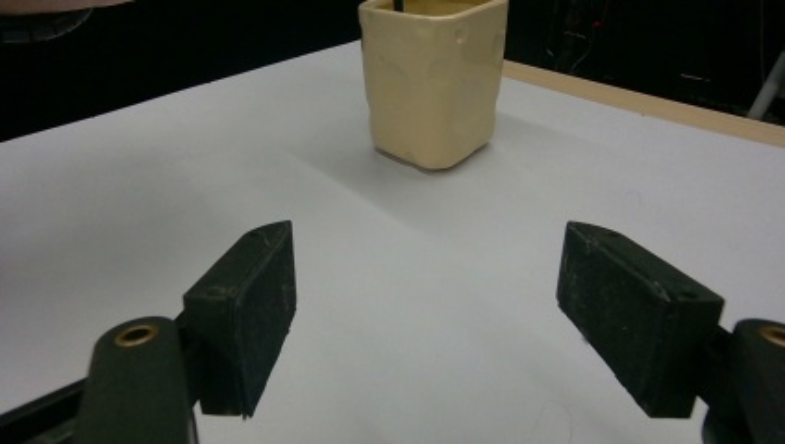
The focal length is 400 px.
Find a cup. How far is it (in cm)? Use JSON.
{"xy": [434, 43], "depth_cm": 23.8}
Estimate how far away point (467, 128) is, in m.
0.29
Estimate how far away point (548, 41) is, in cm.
167.8
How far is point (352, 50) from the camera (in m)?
0.56
